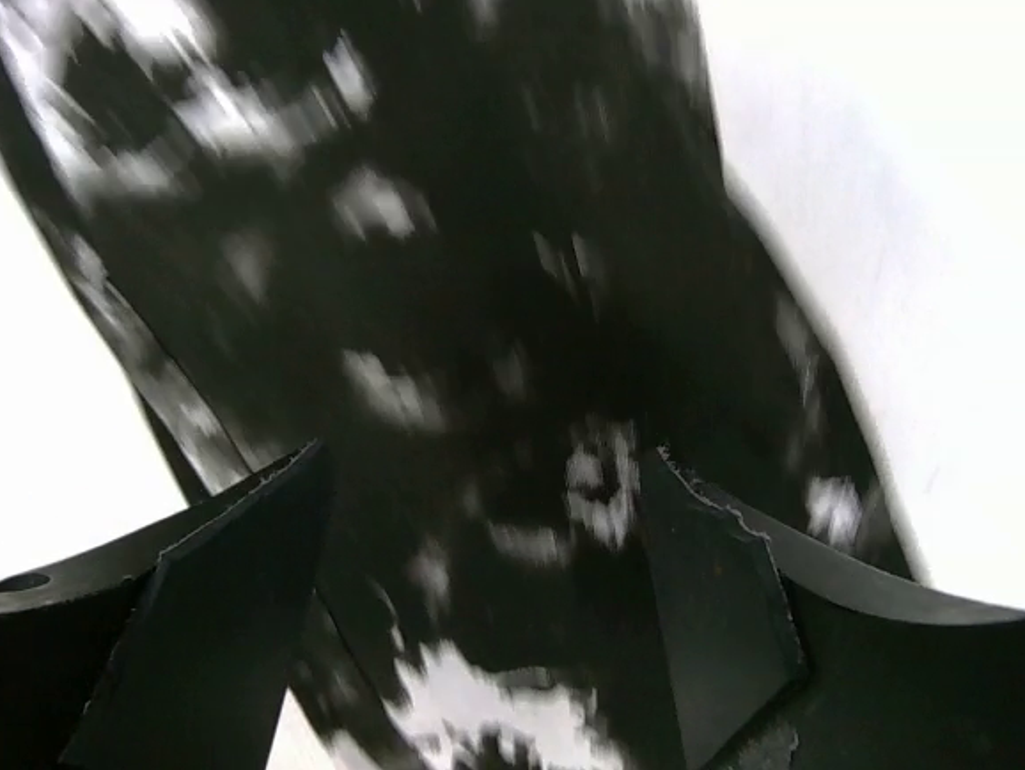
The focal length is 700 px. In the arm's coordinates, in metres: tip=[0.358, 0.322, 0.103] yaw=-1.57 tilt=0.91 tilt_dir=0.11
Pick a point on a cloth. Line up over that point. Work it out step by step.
Cloth: pixel (481, 304)
Spot straight below the gripper: (526, 442)
Offset right in the image: about -0.014 m
Offset up in the image: about 0.044 m
Image right, in the arm's axes = (cos(yaw), sin(yaw)) = (cos(-1.57), sin(-1.57)) = (0.001, -1.000)
Image up, in the arm's axes = (-sin(yaw), cos(yaw)) = (1.000, 0.001)
Move = offset right * image right + offset up * image up = -0.014 * (0.001, -1.000) + 0.044 * (1.000, 0.001) = (0.044, 0.014) m
Target = tip + move = (0.358, 0.322) + (0.044, 0.014) = (0.402, 0.336) m
Length of the move = sqrt(0.044^2 + 0.014^2) = 0.046 m
Lined up before the move (within 0.02 m)? 0.046 >= 0.02, so no
